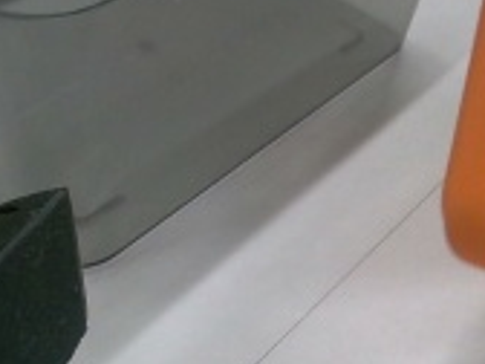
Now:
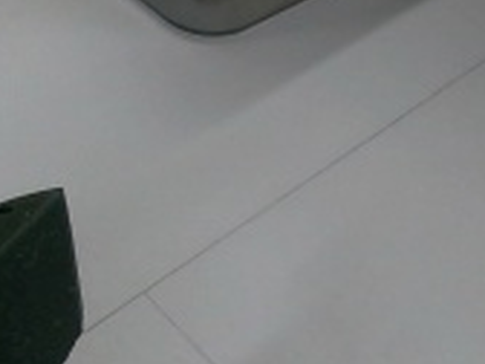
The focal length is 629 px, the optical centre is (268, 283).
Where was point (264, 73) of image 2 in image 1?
[134, 305]
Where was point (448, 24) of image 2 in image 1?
[325, 219]
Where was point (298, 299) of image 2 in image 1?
out of view
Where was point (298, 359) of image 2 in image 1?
out of view
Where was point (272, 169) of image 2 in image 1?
out of view
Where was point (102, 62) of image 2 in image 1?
out of view
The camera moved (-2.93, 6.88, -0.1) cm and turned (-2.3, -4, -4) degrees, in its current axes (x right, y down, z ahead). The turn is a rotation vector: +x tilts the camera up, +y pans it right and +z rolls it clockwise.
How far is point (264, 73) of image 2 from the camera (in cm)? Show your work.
Match in image 1: (134, 305)
Lens distortion: small
Corrected for the turn = (134, 305) rotated by (2.3, 4, 4) degrees = (179, 272)
Shift in y = 272 - 73 = 199 px
Pixels from centre = 272 - 283 = -11 px
Depth = (focal length × move down - pixels from centre × move ahead) / shift = (629 × 6.88 - (-11) × (-0.1)) / 199 = (4327.52 - 1.1) / 199 = 4326.42 / 199 = 21.7 cm
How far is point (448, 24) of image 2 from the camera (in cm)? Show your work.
Match in image 1: (325, 219)
Lens distortion: small
Corrected for the turn = (325, 219) rotated by (2.3, 4, 4) degrees = (375, 198)
Shift in y = 198 - 24 = 174 px
Pixels from centre = 198 - 283 = -85 px
Depth = (focal length × move down - pixels from centre × move ahead) / shift = (629 × 6.88 - (-85) × (-0.1)) / 174 = (4327.52 - 8.5) / 174 = 4319.02 / 174 = 24.8 cm
